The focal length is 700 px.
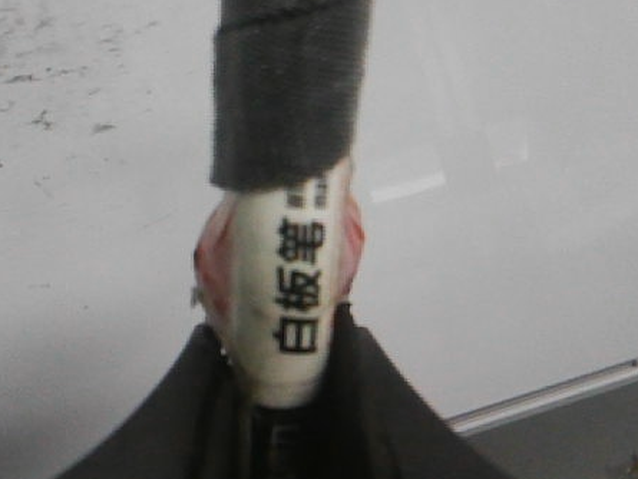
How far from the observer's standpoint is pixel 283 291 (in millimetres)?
98

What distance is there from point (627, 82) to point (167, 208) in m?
0.20

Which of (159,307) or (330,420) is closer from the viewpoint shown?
(330,420)

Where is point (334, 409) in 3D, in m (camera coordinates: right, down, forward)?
(0.002, 0.026, 0.110)

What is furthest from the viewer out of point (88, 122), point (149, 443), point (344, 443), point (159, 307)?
point (159, 307)

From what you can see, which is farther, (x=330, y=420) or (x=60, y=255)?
(x=60, y=255)

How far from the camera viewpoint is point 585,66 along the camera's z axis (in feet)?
0.94

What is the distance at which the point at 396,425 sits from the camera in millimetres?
93

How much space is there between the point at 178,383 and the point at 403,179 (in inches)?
8.26

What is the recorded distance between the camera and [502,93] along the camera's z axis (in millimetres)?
285

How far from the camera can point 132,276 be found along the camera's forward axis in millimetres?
287

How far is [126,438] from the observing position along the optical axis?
0.274 ft

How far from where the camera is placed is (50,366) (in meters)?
0.30

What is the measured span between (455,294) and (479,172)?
6.6cm

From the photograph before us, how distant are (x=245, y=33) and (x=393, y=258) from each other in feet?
0.78

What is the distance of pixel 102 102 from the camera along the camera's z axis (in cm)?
24.2

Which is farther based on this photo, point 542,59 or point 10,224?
point 542,59

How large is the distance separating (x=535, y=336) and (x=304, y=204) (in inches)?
12.00

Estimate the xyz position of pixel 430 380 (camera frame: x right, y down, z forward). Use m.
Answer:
(0.058, 0.073, 0.371)

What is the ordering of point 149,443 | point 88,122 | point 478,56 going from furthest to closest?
point 478,56 → point 88,122 → point 149,443

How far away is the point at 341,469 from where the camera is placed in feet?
0.34

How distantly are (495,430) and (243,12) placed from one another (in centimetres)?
35.7

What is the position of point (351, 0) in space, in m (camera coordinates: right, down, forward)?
(0.004, -0.029, 0.085)
